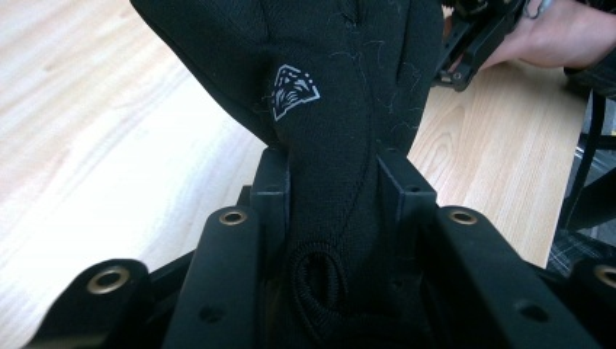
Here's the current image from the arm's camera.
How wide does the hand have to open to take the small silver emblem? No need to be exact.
14 millimeters.
